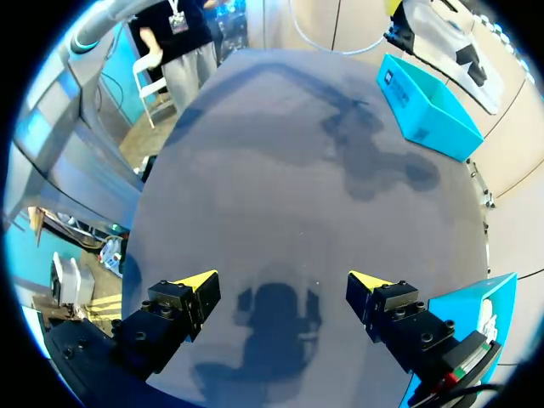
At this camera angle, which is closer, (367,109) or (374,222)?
(374,222)

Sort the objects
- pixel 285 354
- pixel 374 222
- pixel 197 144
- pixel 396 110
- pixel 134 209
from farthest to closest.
pixel 134 209
pixel 396 110
pixel 197 144
pixel 374 222
pixel 285 354

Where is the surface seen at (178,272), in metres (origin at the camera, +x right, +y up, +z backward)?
(-0.186, -0.112, -0.264)

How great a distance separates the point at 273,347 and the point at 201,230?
0.23 m

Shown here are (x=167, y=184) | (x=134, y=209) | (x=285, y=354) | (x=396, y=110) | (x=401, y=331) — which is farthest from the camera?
(x=134, y=209)

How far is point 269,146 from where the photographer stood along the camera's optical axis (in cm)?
35.9

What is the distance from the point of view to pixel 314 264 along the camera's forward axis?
0.902 feet

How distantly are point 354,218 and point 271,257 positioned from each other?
0.16 metres

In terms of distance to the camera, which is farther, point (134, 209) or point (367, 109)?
point (134, 209)

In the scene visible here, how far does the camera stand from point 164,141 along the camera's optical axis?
1366 millimetres

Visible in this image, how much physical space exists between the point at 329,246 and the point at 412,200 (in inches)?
8.87

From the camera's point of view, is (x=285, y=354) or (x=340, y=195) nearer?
(x=285, y=354)

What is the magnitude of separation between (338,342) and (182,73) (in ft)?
4.41

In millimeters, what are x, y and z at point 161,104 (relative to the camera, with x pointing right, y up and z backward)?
(-1550, 1327, -1569)

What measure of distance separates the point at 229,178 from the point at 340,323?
329mm

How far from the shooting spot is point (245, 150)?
14.05 inches

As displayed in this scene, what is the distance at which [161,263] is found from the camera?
267 mm

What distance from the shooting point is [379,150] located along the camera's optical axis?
0.36 meters

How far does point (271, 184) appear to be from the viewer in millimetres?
326

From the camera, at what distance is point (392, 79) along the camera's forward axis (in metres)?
0.39

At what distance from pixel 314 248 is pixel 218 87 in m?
0.56

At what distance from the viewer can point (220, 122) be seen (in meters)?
0.39

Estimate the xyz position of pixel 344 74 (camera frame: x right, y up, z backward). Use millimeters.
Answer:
(231, 513, -509)
